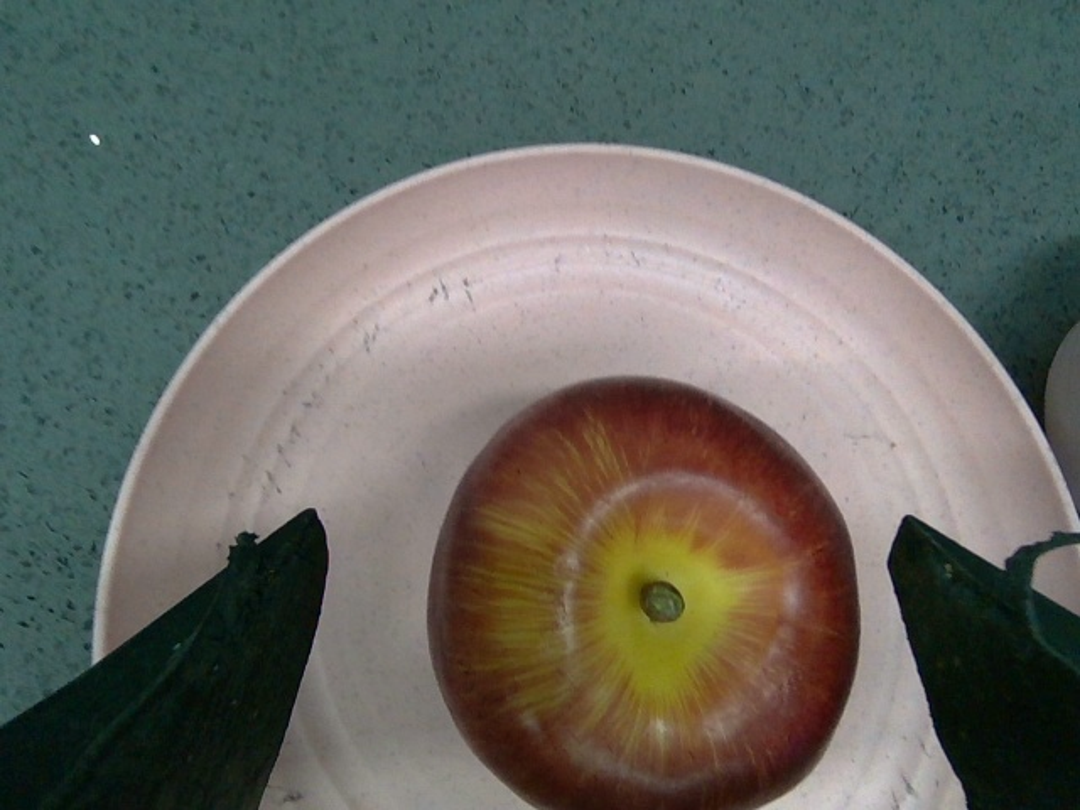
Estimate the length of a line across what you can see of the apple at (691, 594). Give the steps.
True span ~ 6.9 cm
Opposite edges: (429, 594), (856, 594)
Span in pixels = 856 - 429 = 427 px
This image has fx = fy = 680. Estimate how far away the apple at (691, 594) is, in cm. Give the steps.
Depth = focal length * true span / span in pixels = 680 * 6.9 / 427 = 11.0 cm
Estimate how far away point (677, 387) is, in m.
0.12
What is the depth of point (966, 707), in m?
0.08
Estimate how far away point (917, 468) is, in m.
0.18
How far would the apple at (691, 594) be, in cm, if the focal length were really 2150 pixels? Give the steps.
Depth = focal length * true span / span in pixels = 2150 * 6.9 / 427 = 34.7 cm
